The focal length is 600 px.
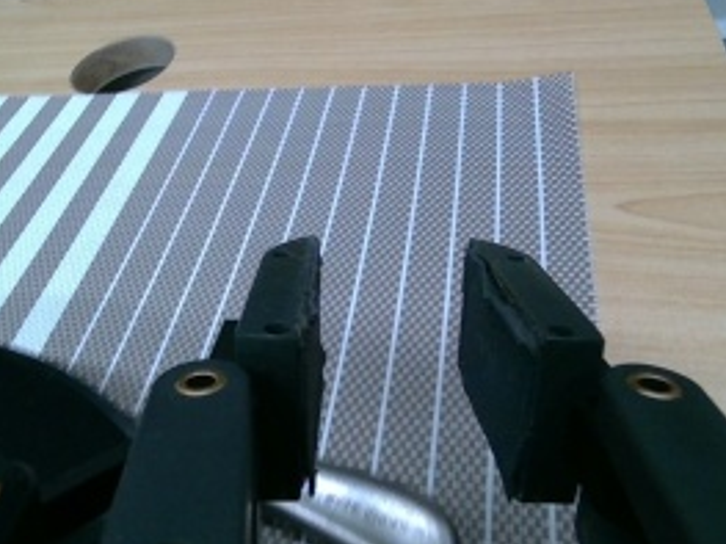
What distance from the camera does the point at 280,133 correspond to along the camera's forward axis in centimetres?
22.3

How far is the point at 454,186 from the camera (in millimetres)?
193

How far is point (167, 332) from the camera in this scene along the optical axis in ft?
0.553

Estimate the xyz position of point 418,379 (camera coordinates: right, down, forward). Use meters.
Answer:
(0.014, 0.027, 0.150)

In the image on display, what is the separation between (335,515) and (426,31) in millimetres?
205

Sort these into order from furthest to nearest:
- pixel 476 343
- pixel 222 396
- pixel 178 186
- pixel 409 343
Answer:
1. pixel 178 186
2. pixel 409 343
3. pixel 476 343
4. pixel 222 396

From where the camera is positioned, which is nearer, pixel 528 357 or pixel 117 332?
pixel 528 357

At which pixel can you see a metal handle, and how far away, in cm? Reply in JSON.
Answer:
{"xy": [382, 526], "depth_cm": 12.3}

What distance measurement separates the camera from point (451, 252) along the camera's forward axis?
0.175m

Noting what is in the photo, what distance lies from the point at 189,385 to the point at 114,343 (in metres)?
0.109

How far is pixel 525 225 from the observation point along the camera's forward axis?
17.8cm

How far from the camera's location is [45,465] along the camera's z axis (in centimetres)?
10.7

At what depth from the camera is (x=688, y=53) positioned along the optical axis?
0.223m

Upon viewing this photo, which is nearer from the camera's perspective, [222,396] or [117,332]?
[222,396]

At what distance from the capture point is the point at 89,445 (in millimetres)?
104

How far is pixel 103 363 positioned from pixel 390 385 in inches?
3.17

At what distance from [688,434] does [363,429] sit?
0.090 meters

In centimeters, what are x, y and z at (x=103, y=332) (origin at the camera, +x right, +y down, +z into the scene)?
(-7.5, 1.8, 17.2)
